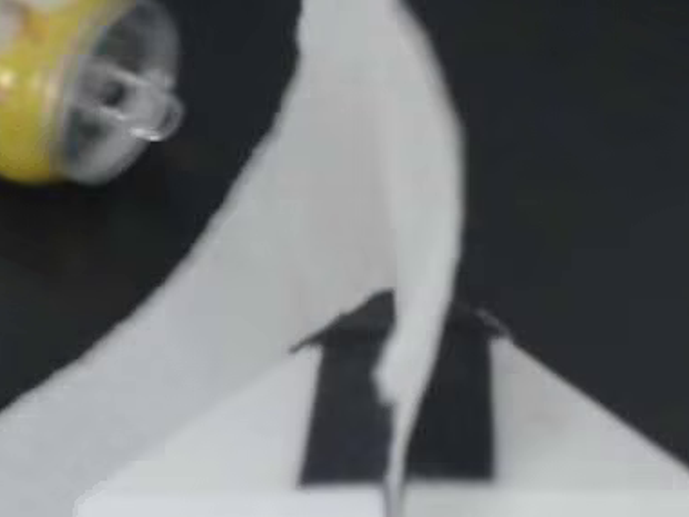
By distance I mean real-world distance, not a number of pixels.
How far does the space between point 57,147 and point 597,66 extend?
16.4 cm

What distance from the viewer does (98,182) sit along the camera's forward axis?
341mm

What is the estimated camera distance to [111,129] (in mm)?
323

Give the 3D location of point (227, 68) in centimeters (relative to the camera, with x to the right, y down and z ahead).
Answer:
(-3.6, -5.9, 36.5)

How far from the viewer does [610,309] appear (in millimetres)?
308

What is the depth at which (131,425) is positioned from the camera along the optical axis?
287 mm

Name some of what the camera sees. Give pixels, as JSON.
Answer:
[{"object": "sheet", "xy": [271, 243]}]

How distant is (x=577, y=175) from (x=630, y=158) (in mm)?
17

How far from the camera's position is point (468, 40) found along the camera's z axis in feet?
1.20

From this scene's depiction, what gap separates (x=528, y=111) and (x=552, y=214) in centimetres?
3.9

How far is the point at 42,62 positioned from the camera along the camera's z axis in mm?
290

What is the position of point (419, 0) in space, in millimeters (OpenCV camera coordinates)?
(24, -83, 378)

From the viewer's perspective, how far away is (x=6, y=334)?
1.028 ft

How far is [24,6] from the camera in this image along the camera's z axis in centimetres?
29.5
